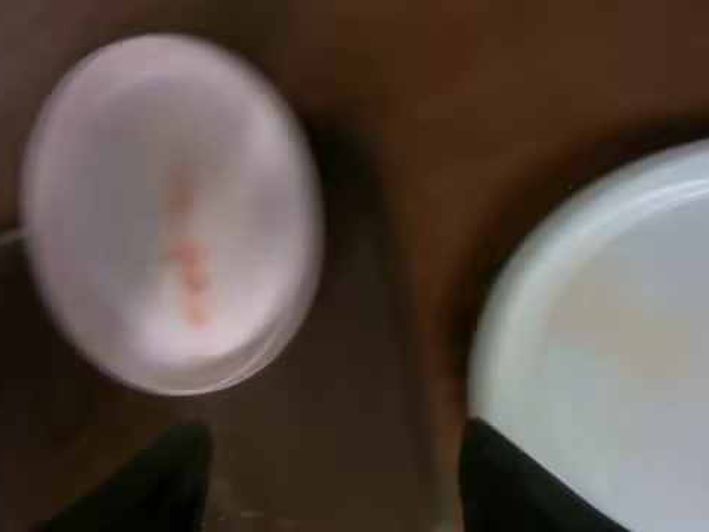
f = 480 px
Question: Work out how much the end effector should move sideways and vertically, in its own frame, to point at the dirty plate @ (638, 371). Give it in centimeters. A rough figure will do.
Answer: Right 12 cm, down 5 cm.

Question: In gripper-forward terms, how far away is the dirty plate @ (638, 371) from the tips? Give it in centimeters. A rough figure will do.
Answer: 9 cm.

